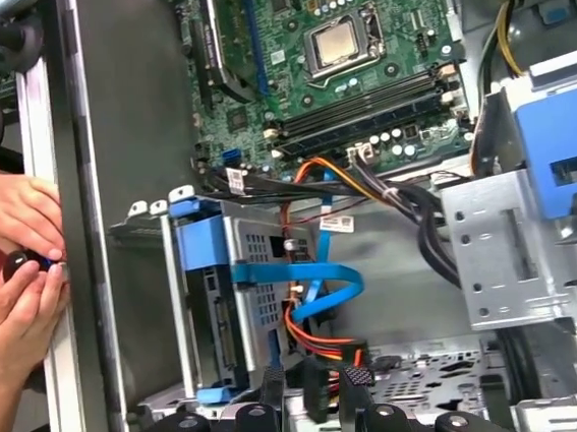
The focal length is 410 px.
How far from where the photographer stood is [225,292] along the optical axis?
0.229m

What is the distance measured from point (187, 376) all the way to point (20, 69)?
21.62 inches

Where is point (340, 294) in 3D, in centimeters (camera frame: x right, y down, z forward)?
(3.1, 4.7, 23.9)

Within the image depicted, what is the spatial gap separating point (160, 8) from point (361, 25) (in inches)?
8.14

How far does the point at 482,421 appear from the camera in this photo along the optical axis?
0.346 feet

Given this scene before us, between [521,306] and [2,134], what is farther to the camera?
[2,134]

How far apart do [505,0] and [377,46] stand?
0.096 m

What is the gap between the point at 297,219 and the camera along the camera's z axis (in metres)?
0.329

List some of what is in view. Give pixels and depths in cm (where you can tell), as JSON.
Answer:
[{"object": "blue data cable", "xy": [305, 278]}, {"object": "black cable connector", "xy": [315, 390]}, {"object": "disk", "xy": [217, 310], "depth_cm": 22.7}]

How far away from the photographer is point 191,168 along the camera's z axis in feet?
1.264

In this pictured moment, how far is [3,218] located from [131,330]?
32.3 centimetres

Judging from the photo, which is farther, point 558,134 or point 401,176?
point 401,176

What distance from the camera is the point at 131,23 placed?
0.353 metres

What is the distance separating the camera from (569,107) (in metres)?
0.150

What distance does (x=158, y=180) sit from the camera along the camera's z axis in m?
0.331

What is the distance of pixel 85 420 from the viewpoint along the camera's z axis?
230 millimetres

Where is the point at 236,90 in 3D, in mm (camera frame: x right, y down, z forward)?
(-43, -104, 338)

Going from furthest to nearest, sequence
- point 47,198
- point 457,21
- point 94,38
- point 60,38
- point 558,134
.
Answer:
point 47,198 > point 457,21 > point 94,38 > point 60,38 > point 558,134
